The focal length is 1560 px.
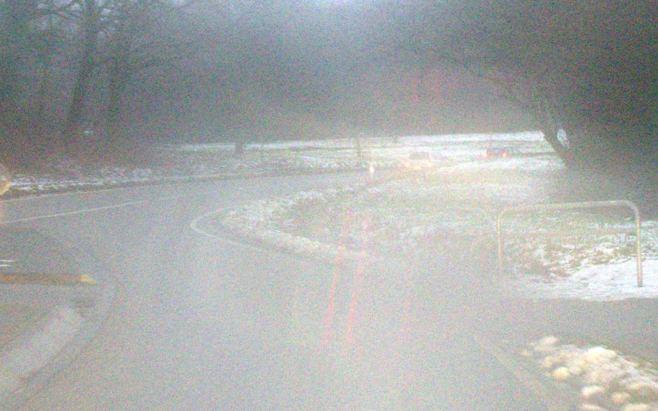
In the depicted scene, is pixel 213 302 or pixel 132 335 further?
pixel 213 302

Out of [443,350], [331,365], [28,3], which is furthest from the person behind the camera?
[28,3]

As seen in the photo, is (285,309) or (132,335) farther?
(285,309)

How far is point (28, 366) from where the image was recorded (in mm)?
10539

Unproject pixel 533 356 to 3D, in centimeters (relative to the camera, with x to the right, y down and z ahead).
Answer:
(165, 122, 1268)

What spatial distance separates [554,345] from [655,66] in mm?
36030

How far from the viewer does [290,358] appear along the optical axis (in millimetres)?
12229

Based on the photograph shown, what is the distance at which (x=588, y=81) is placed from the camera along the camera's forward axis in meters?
42.2

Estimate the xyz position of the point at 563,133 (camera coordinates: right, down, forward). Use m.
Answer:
(7.35, -2.24, 48.99)

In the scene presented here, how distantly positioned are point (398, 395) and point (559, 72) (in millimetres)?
32951

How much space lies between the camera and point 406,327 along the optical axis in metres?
14.7

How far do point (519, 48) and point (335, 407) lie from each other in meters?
40.2

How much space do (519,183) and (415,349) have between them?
137 ft

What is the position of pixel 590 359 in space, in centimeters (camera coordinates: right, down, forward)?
(194, 114, 1165)

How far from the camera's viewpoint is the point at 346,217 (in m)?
35.3

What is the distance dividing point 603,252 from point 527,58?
87.4ft

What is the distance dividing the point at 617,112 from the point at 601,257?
19.7 metres

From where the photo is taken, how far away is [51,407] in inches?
372

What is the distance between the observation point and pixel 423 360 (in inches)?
502

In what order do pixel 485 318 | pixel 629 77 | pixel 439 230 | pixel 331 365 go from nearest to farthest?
pixel 331 365
pixel 485 318
pixel 439 230
pixel 629 77

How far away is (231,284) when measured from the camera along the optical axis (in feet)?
64.3

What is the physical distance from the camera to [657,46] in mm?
43644
